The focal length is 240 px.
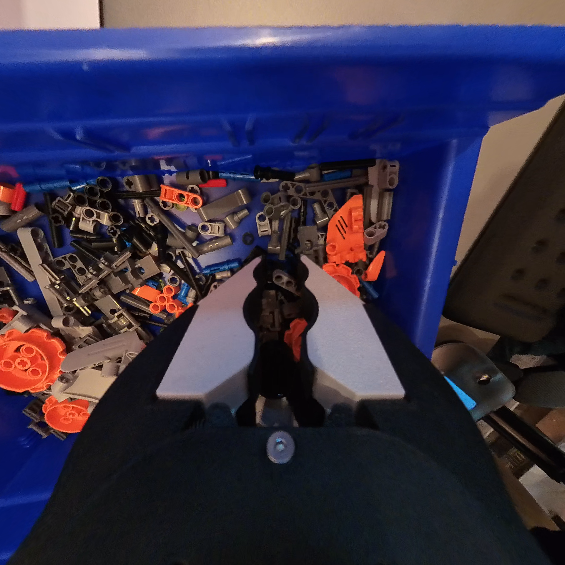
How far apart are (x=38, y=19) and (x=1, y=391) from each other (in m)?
0.212

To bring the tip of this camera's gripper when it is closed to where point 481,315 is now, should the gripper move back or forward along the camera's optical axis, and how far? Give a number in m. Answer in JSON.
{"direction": "forward", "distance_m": 0.026}

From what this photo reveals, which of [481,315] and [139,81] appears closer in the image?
[139,81]

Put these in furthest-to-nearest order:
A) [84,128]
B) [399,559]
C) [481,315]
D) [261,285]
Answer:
[481,315]
[261,285]
[84,128]
[399,559]

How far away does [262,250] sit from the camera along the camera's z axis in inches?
6.03

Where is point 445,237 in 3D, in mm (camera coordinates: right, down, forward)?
(80, -22, 117)

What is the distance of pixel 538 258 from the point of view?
16.3 centimetres

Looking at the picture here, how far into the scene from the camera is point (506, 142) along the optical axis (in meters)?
0.152

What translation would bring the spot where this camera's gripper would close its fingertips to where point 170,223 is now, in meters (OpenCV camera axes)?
(-0.066, -0.019, -0.014)

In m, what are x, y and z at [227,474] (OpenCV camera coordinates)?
(-0.011, 0.037, 0.045)

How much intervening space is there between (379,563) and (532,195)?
210 millimetres

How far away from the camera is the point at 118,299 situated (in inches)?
6.16

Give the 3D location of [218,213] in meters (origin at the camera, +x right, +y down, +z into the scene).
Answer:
(-0.037, -0.040, 0.138)

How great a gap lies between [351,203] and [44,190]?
17.1cm

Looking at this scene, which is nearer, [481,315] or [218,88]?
[218,88]

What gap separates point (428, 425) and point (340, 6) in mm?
185

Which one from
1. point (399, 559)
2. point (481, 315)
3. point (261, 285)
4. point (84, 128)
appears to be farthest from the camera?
point (481, 315)

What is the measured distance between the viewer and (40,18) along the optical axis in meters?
0.107

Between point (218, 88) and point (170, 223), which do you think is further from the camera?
point (170, 223)

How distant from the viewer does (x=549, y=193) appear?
14.8 centimetres

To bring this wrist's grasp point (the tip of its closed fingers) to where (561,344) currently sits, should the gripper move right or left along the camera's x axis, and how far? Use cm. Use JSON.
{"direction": "right", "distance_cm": 23.1}

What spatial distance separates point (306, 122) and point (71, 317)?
0.166 m

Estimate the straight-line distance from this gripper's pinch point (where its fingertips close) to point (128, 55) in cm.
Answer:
11.6

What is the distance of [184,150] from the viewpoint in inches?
3.59

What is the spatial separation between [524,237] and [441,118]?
13.4 centimetres

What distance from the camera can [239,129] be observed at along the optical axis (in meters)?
0.075

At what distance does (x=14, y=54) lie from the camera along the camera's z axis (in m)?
0.040
